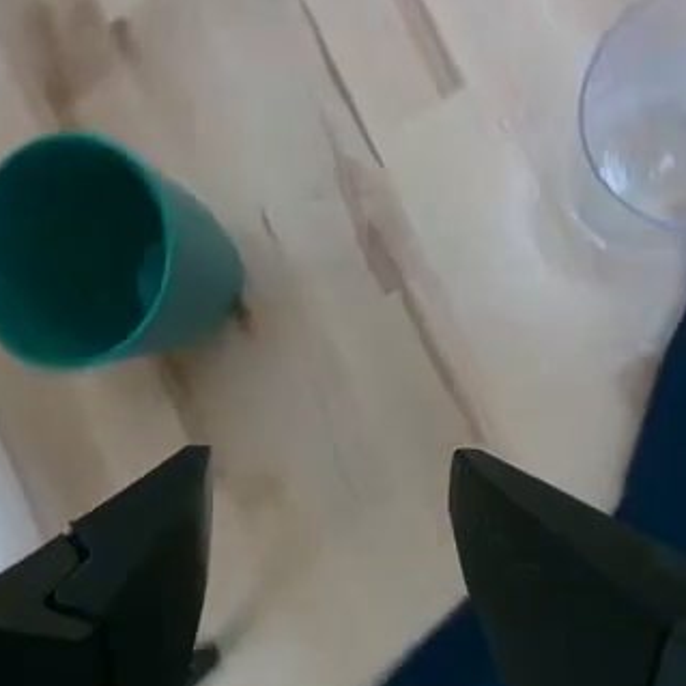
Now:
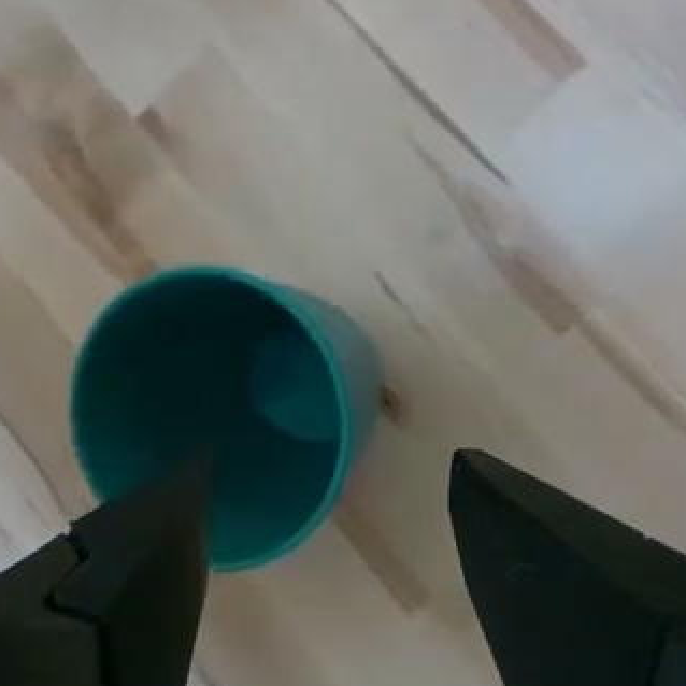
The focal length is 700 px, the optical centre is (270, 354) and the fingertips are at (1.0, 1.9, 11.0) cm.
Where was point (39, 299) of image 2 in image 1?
out of view
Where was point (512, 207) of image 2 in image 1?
[379, 186]
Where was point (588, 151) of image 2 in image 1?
[447, 158]
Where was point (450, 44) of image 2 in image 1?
[369, 39]
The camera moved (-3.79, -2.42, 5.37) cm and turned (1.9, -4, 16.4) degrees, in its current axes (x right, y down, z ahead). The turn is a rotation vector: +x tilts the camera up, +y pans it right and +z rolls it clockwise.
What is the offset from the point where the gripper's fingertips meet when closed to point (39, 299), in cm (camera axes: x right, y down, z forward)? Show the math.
Same point in image 1: out of view, so can't triangulate
Estimated depth ≈ 30.8 cm
Right of the camera = (x − centre x) × depth ÷ focal length = (39 − 270) × 30.8 ÷ 700 = -10.2 cm
Down from the camera = (y − centre y) × depth ÷ focal length = (299 − 354) × 30.8 ÷ 700 = -2.4 cm
Offset = (right, down, depth) − fingertips = (-10.2, -2.4, 30.8) − (1.0, 1.9, 11.0) = (-11.2, -4.3, 19.8) cm
If I closed now, would that point be between the fingertips? no
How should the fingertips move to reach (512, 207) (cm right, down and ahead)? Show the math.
Same point in image 1: (379, 186)
Lens distortion: small
Without the rotation = (379, 186) rotated by (-1.9, 4, -16.4) degrees = (379, 178)
Parallax in x = 379 − 512 = -133 px
Pixels from centre = 379 − 270 = 109 px
Depth = (focal length × move right − pixels from centre × move ahead) ÷ parallax = (700 × (-3.79) − 109 × 5.37) ÷ (-133) = (-2653 − 585.33) ÷ (-133) = -3238.33 ÷ (-133) = 24.3 cm
Right of the camera = (x − centre x) × depth ÷ focal length = (512 − 270) × 24.3 ÷ 700 = 8.4 cm
Down from the camera = (y − centre y) × depth ÷ focal length = (207 − 354) × 24.3 ÷ 700 = -5.1 cm
Offset = (right, down, depth) − fingertips = (8.4, -5.1, 24.3) − (1.0, 1.9, 11.0) = (7.4, -7.0, 13.3) cm
If I closed now, would that point be between the fingertips? no
